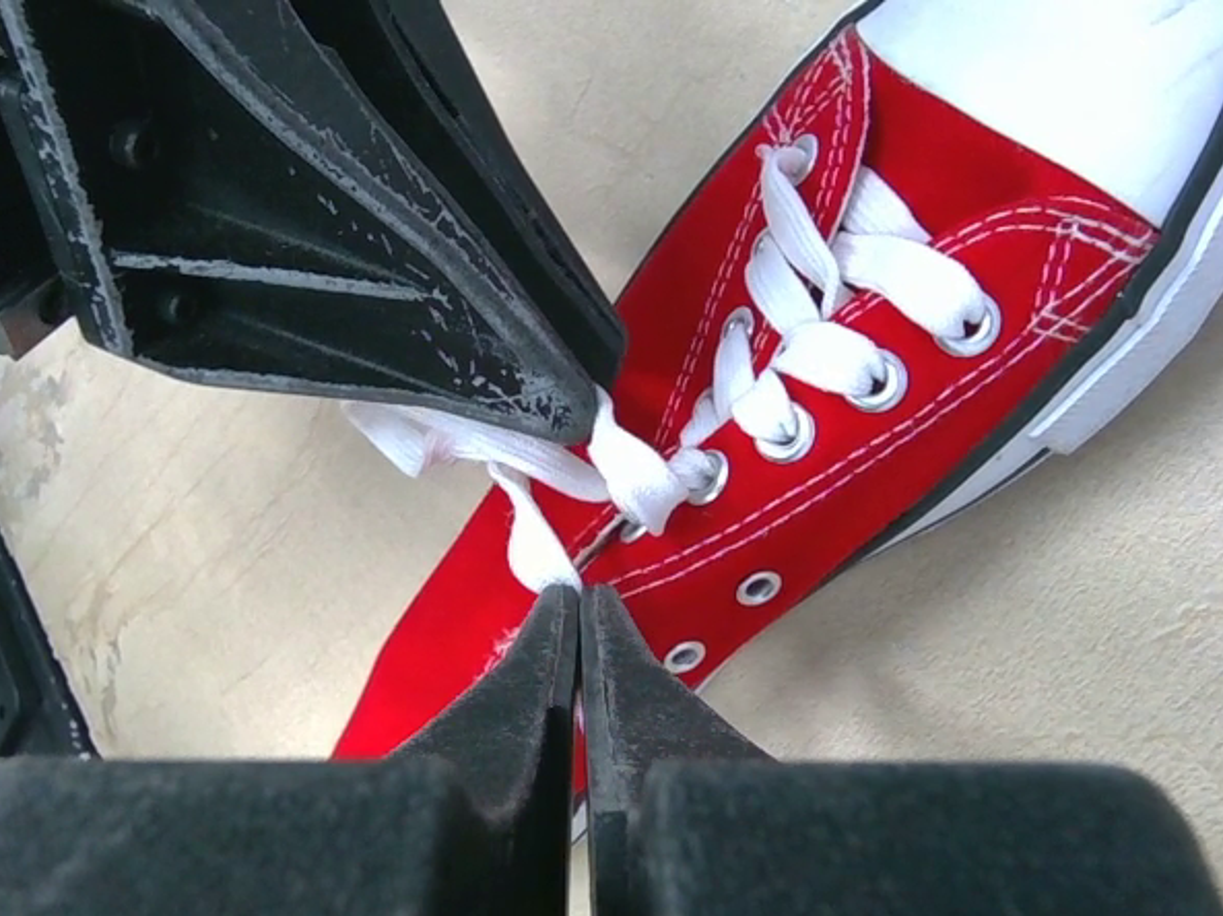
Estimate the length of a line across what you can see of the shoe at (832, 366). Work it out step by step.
Actual span ≈ 8.2 cm
Endpoints: (697, 193), (950, 517)
Span in pixels = √((950 - 697)² + (517 - 193)²) = 411 px
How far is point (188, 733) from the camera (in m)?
0.324
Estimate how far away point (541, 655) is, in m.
0.109
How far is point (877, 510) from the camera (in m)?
0.149
